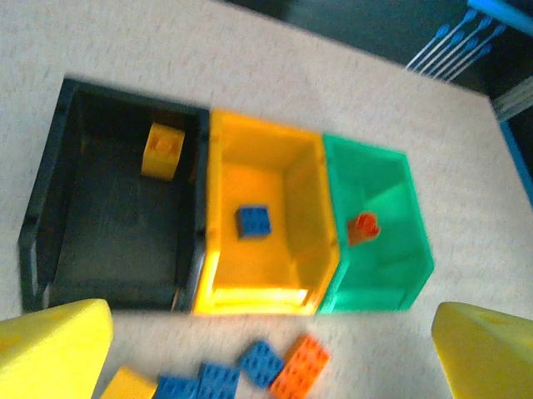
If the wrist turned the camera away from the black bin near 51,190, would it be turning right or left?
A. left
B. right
B. right
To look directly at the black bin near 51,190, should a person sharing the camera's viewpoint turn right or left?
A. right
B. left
B. left
